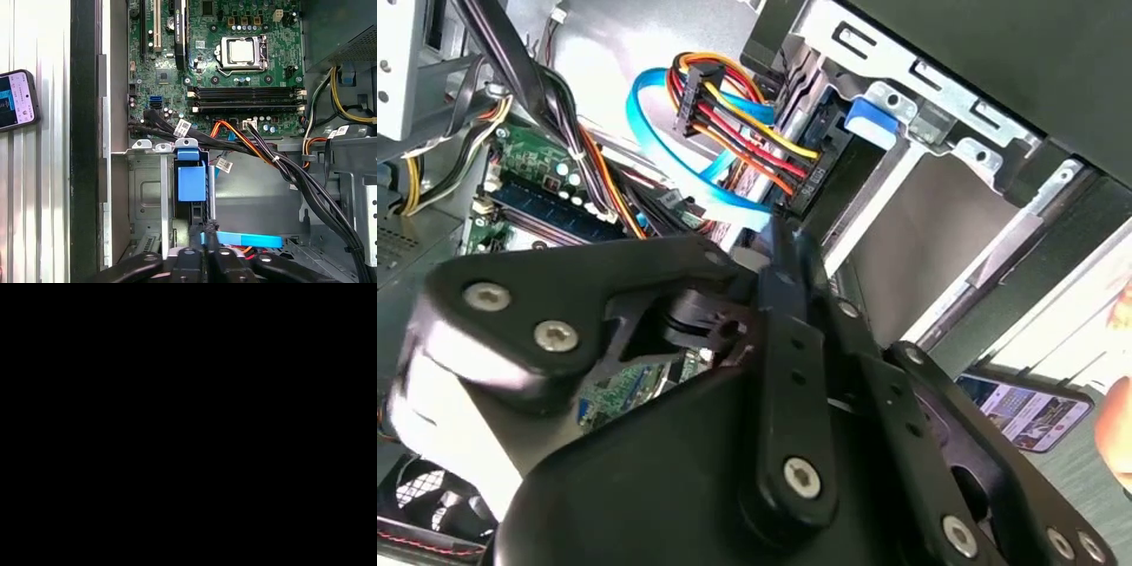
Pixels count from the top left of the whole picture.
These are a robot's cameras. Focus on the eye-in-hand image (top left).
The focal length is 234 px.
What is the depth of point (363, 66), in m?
0.319
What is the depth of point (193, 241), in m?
0.174
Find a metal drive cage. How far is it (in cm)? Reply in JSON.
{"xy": [143, 198], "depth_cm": 32.7}
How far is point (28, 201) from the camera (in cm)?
32.8
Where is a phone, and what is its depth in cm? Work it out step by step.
Pixel: (16, 99)
Edges: (20, 69), (20, 125)
Span in pixels = 125 - 69 = 56 px
Real span ≈ 7.9 cm
Depth = focal length × real span / span in pixels = 234 × 7.9 / 56 = 33.0 cm
